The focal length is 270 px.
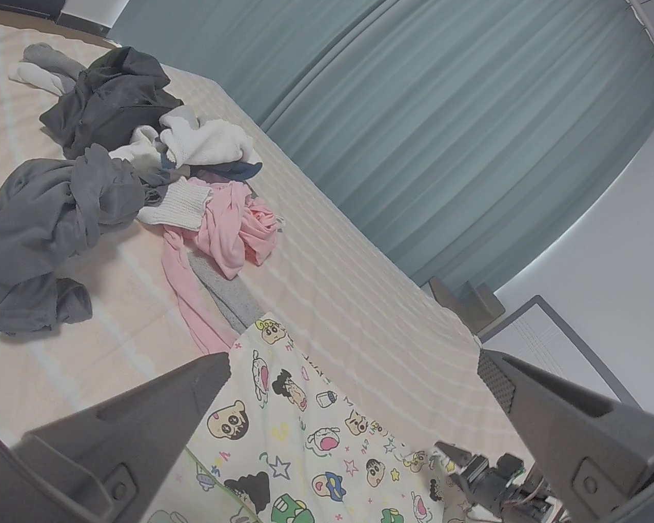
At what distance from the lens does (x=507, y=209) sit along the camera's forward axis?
1334mm

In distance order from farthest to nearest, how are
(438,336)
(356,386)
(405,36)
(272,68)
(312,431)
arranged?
(272,68), (405,36), (438,336), (356,386), (312,431)

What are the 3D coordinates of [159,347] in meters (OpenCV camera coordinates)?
(-0.188, 0.100, 0.270)

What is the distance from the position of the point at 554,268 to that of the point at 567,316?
369 millimetres

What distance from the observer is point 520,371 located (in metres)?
0.064

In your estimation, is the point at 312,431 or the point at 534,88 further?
the point at 534,88

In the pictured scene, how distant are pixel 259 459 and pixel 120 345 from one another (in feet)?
0.607

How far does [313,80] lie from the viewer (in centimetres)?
120.9

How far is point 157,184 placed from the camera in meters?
0.346

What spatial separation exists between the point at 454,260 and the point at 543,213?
2.143ft

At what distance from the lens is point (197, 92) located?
2.655ft

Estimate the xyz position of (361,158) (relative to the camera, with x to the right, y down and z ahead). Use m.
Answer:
(0.181, -0.550, 1.346)

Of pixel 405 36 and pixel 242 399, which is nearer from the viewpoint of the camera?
pixel 242 399

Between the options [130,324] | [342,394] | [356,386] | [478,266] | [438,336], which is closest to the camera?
[130,324]

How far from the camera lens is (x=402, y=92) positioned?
3.813ft

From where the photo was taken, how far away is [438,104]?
115.4 cm

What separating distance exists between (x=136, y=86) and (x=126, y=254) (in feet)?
0.828

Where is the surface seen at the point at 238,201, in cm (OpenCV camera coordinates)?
(-13.7, -9.0, 39.3)

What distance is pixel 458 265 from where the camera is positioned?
1540 millimetres

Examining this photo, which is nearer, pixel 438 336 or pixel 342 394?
pixel 342 394

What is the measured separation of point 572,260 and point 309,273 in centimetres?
150.5

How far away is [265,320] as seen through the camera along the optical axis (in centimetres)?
39.9

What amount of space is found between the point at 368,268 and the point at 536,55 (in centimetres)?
151.5
